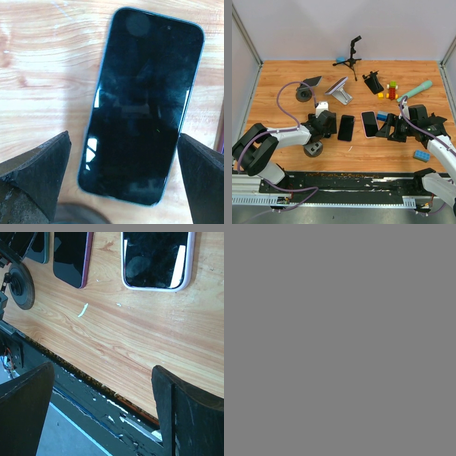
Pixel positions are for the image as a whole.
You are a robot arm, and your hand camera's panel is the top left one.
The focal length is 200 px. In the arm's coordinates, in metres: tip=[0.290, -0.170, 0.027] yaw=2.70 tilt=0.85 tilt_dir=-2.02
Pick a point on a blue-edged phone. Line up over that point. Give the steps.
Blue-edged phone: pixel (141, 103)
Spot straight below the gripper: (123, 136)
Gap right in the picture ≈ 0.013 m
Gap up in the picture ≈ 0.026 m
Picture right, in the arm's axes = (cos(yaw), sin(yaw)) = (cos(2.70), sin(2.70)) = (-0.904, 0.427)
Picture up, in the arm's axes = (-sin(yaw), cos(yaw)) = (-0.427, -0.904)
Move = gap right × picture right + gap up × picture up = 0.013 × (-0.904, 0.427) + 0.026 × (-0.427, -0.904) = (-0.023, -0.018) m
Goal = tip + move = (0.290, -0.170) + (-0.023, -0.018) = (0.267, -0.188) m
Distance to move = √((-0.023)² + (-0.018)²) = 0.029 m
Lined up already (within 0.02 m)? 0.029 ≥ 0.02, so no
